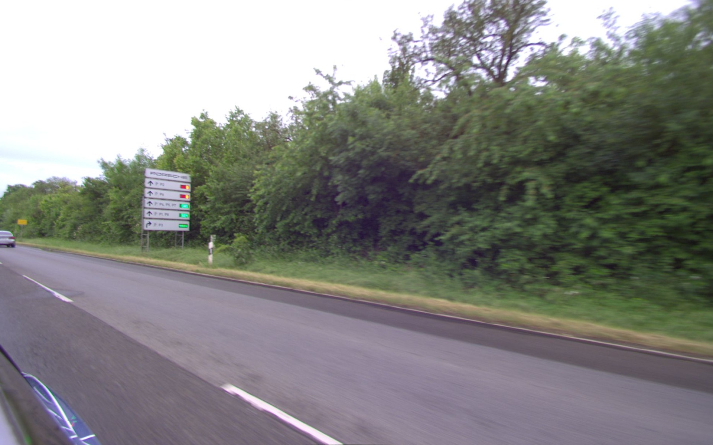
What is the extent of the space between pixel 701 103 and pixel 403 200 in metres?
8.72

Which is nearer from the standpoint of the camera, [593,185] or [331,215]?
[593,185]

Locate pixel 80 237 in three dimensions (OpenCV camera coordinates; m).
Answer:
(-28.15, 1.65, 38.50)

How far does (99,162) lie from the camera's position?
33.8 meters

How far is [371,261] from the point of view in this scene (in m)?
13.8

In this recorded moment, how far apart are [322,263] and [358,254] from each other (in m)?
1.47

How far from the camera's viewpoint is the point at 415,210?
13931mm

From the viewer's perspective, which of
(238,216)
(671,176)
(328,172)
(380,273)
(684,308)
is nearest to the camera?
(684,308)

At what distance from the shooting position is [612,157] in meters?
8.75

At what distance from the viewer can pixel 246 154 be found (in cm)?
2320

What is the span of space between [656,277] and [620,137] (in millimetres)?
2981

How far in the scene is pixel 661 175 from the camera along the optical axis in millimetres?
7844

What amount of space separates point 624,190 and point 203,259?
16.0m

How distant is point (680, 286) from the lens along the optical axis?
731 cm

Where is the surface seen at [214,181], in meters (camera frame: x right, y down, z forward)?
(-7.15, -2.02, 19.42)

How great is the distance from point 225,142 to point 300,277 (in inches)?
731

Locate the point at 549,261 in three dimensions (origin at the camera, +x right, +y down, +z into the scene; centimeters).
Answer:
(502, 101, 939)

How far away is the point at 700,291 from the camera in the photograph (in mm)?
7195

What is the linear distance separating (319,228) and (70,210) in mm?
41505

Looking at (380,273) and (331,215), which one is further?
(331,215)

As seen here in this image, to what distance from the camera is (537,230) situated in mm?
9569

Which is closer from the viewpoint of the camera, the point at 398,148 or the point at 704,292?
the point at 704,292

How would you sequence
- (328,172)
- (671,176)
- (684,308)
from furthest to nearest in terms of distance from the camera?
(328,172)
(671,176)
(684,308)
